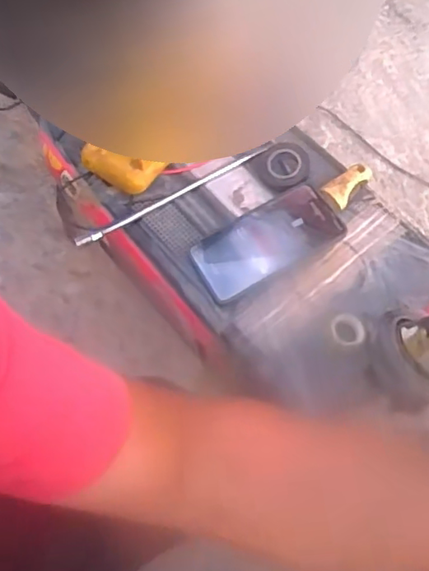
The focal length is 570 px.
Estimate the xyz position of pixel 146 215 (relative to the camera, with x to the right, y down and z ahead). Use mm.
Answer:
(-78, -80, 638)

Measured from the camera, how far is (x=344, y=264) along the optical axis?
63.9 cm

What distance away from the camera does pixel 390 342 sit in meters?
0.589

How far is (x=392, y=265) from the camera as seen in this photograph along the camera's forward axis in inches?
25.40

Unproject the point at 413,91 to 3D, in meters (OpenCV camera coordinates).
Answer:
(0.439, -0.431, 1.242)

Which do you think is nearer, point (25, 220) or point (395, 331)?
point (395, 331)

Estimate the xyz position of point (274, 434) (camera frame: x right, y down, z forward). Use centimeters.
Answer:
(3.5, 8.6, 35.9)

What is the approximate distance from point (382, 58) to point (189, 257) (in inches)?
35.29

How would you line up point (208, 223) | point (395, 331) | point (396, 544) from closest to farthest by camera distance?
1. point (396, 544)
2. point (395, 331)
3. point (208, 223)

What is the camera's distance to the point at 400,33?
1.292m

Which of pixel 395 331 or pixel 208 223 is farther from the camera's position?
pixel 208 223

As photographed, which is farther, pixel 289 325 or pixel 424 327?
pixel 289 325

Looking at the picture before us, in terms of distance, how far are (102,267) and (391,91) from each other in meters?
0.741

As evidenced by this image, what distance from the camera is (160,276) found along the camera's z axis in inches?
25.34

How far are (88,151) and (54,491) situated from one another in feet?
1.371

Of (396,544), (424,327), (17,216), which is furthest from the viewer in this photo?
(17,216)

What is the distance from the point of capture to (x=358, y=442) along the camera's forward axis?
0.354 meters

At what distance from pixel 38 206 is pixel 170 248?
50.6 centimetres

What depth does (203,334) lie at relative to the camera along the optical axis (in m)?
0.638

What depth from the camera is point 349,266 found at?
63.9 cm

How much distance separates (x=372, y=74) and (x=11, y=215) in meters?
0.830

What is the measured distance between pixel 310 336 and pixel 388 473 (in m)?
0.255

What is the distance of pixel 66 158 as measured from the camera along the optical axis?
0.685 metres
